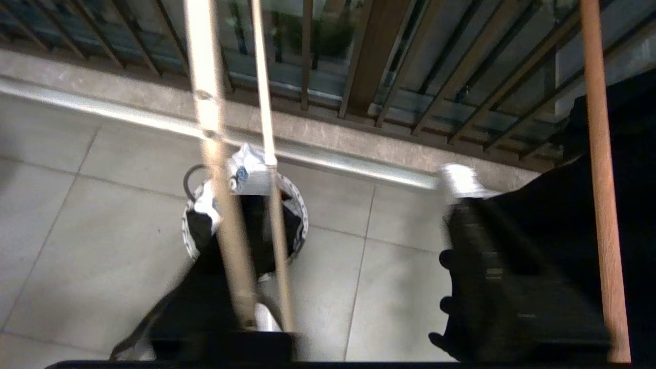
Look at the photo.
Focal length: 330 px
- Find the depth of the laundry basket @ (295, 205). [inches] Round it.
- roughly 43 in
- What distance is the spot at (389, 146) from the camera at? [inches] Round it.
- roughly 46 in
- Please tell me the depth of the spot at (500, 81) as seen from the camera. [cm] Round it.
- roughly 86 cm
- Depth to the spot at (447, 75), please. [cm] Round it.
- roughly 88 cm
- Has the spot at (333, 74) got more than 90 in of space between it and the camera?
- no
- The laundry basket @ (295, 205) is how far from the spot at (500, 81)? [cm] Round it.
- roughly 68 cm
